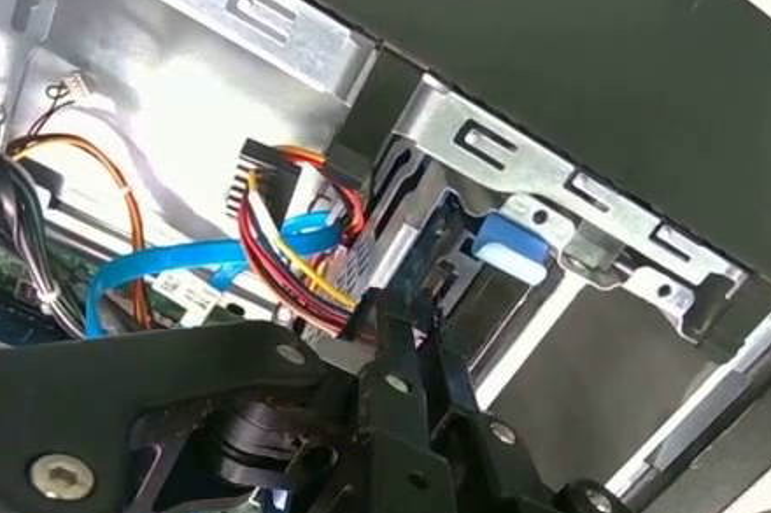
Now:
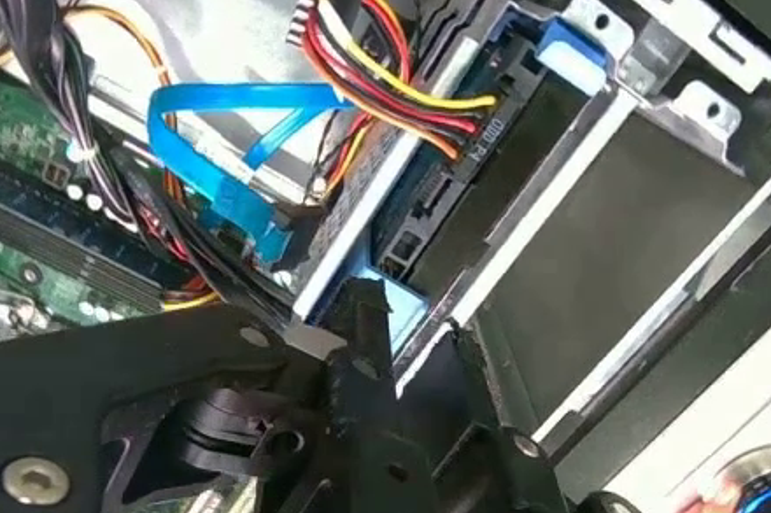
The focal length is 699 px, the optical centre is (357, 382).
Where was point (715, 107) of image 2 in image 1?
[666, 288]
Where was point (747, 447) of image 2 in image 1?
[751, 512]
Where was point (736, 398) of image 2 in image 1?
hidden
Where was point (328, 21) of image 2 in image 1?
[257, 212]
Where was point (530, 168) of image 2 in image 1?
[479, 345]
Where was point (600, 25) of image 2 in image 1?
[538, 220]
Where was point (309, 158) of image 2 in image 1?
hidden
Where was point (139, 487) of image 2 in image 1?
on the gripper
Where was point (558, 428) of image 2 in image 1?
out of view
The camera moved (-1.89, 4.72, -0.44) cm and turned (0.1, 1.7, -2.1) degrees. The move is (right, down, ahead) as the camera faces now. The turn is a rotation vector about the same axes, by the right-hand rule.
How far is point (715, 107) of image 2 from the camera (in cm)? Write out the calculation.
Match in image 1: (666, 288)
Lens distortion: small
With the camera's turn undone = (666, 288) rotated by (-0.1, -1.7, 2.1) degrees = (645, 301)
Parallax in y = 301 - 107 = 194 px
Pixels from centre = 301 - 382 = -81 px
Depth = (focal length · move down - pixels from centre · move ahead) / parallax = (699 · 4.72 - (-81) · (-0.44)) / 194 = (3299.28 - 35.64) / 194 = 3263.64 / 194 = 16.8 cm
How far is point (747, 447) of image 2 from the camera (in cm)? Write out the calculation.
Match in image 1: (751, 512)
Lens distortion: small
With the camera's turn undone = (751, 512) rotated by (-0.1, -1.7, 2.1) degrees = (719, 525)
Parallax in y = 525 - 447 = 78 px
Pixels from centre = 525 - 382 = 143 px
Depth = (focal length · move down - pixels from centre · move ahead) / parallax = (699 · 4.72 - 143 · (-0.44)) / 78 = (3299.28 - (-62.92)) / 78 = 3362.2 / 78 = 43.1 cm
